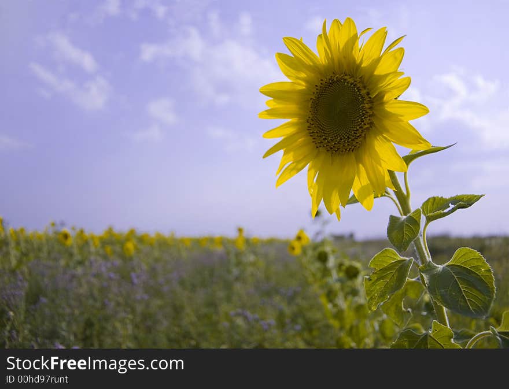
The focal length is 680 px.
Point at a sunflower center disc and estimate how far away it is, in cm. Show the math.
Pixel: (339, 114)
Opposite edges: (334, 152), (346, 74)
Span in pixels = √((346 - 334)² + (152 - 74)²) = 79 px
True span ≈ 8.6 cm
Depth = focal length × true span / span in pixels = 680 × 8.6 / 79 = 74.0 cm
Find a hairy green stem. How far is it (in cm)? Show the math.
Pixel: (417, 242)
Opposite edges: (393, 171), (445, 325)
Span in pixels = √((445 - 393)² + (325 - 171)²) = 163 px
True span ≈ 16.1 cm
Depth = focal length × true span / span in pixels = 680 × 16.1 / 163 = 67.2 cm
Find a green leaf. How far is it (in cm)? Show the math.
Pixel: (462, 283)
Opposite edges: (423, 265), (494, 299)
Span in pixels = √((494 - 423)² + (299 - 265)²) = 79 px
True span ≈ 7.1 cm
Depth = focal length × true span / span in pixels = 680 × 7.1 / 79 = 61.1 cm
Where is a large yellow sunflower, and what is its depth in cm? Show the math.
Pixel: (342, 115)
Opposite edges: (339, 217), (347, 18)
Span in pixels = √((347 - 339)² + (217 - 18)²) = 199 px
True span ≈ 21.6 cm
Depth = focal length × true span / span in pixels = 680 × 21.6 / 199 = 73.8 cm
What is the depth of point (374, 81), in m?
0.71
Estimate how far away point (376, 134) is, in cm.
72.1
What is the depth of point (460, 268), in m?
0.63
